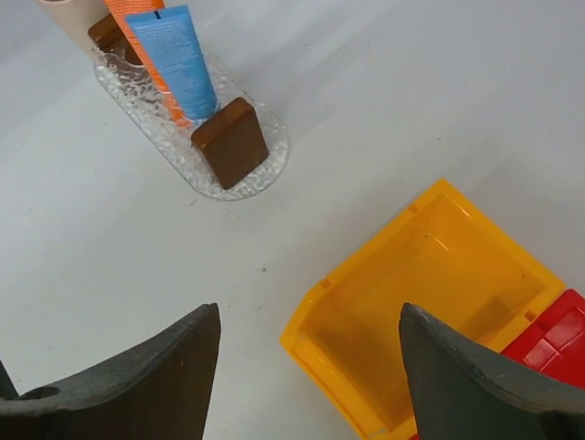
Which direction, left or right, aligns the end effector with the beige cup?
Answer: left
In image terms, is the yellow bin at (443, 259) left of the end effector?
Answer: nope
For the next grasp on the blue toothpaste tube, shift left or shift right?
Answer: left
